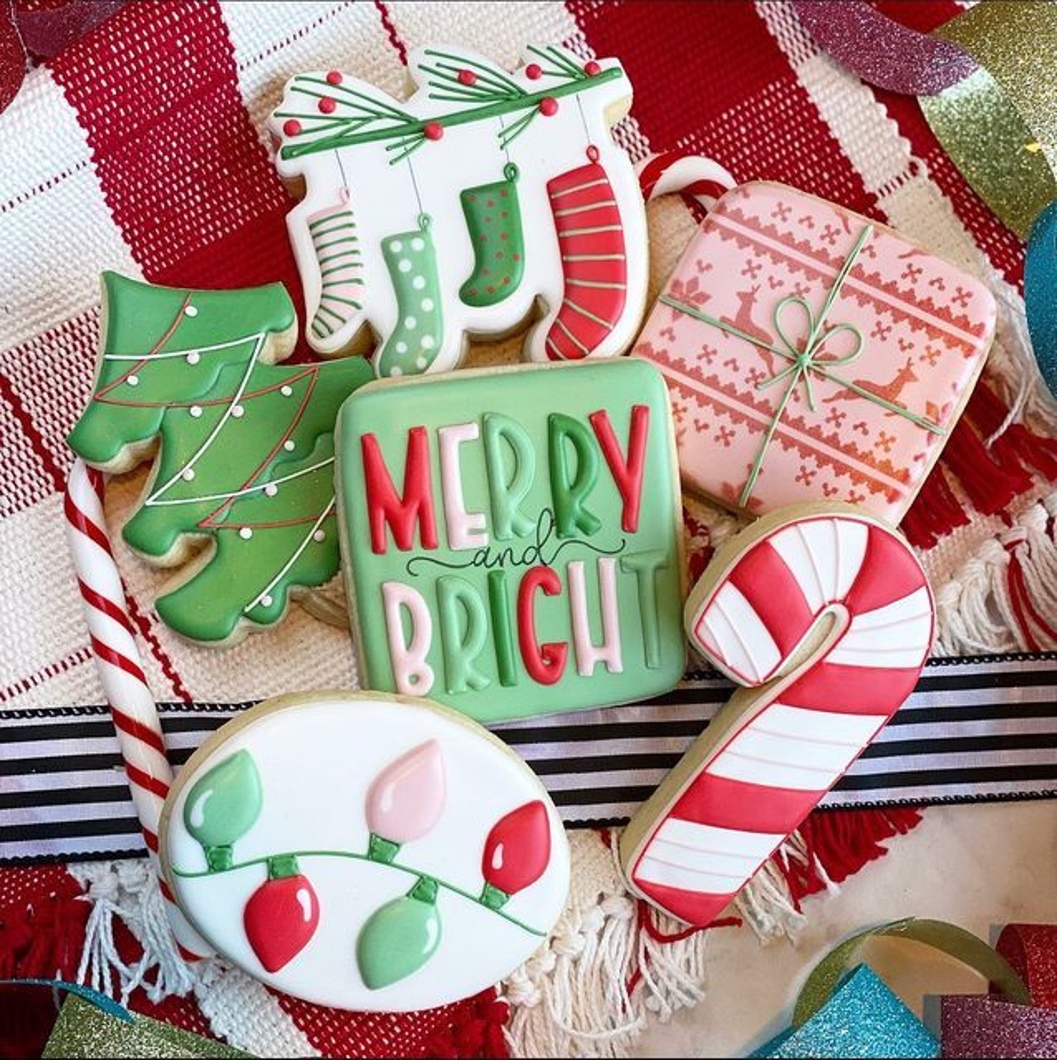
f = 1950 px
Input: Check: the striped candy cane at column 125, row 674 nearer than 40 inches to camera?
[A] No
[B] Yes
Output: B
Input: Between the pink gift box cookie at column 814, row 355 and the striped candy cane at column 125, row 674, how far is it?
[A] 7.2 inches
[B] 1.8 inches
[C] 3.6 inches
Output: A
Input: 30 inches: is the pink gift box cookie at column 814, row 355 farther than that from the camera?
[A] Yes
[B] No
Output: B
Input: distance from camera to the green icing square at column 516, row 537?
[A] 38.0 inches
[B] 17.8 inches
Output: B
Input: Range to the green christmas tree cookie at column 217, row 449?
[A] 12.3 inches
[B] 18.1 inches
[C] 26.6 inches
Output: B
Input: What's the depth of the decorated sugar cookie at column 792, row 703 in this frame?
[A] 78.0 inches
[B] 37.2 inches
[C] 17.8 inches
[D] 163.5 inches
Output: C
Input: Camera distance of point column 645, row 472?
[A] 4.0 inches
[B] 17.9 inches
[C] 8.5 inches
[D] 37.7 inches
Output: B
